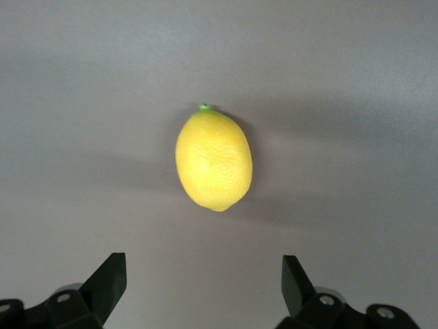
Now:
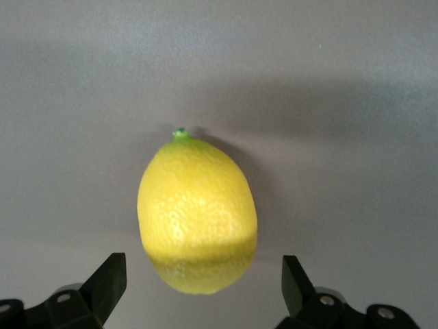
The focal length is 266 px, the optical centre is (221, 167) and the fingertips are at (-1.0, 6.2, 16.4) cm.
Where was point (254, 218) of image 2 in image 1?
[250, 160]
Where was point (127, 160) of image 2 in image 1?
[167, 127]
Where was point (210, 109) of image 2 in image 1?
[223, 93]
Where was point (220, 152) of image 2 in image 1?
[230, 119]
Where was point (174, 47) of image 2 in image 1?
[200, 51]
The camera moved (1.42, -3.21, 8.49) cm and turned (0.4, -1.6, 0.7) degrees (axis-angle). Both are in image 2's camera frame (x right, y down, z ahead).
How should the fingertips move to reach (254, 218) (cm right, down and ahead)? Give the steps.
Match in image 1: (250, 160)
Lens distortion: small
Corrected for the turn = (250, 160) rotated by (-0.4, 1.6, -0.7) degrees = (257, 161)
Disparity in y = 161 − 218 = -57 px
Pixels from centre = 161 − 167 = -6 px
Depth = (focal length × move down − pixels from centre × move ahead) ÷ disparity = (266 × (-3.21) − (-6) × 8.49) ÷ (-57) = (-853.86 − (-50.94)) ÷ (-57) = -802.92 ÷ (-57) = 14.1 cm
Right of the camera = (x − centre x) × depth ÷ focal length = (254 − 221) × 14.1 ÷ 266 = 1.7 cm
Down from the camera = (y − centre y) × depth ÷ focal length = (218 − 167) × 14.1 ÷ 266 = 2.7 cm
Offset = (right, down, depth) − fingertips = (1.7, 2.7, 14.1) − (-1.0, 6.2, 16.4) = (2.7, -3.5, -2.3) cm
Between the fingers? no
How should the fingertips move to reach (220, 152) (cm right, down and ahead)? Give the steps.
Match in image 1: (230, 119)
Lens distortion: small
Corrected for the turn = (230, 119) rotated by (-0.4, 1.6, -0.7) degrees = (237, 121)
Disparity in y = 121 − 152 = -31 px
Pixels from centre = 121 − 167 = -46 px
Depth = (focal length × move down − pixels from centre × move ahead) ÷ disparity = (266 × (-3.21) − (-46) × 8.49) ÷ (-31) = (-853.86 − (-390.54)) ÷ (-31) = -463.32 ÷ (-31) = 14.9 cm
Right of the camera = (x − centre x) × depth ÷ focal length = (220 − 221) × 14.9 ÷ 266 = -0.1 cm
Down from the camera = (y − centre y) × depth ÷ focal length = (152 − 167) × 14.9 ÷ 266 = -0.8 cm
Offset = (right, down, depth) − fingertips = (-0.1, -0.8, 14.9) − (-1.0, 6.2, 16.4) = (0.9, -7.0, -1.5) cm
Between the fingers? no
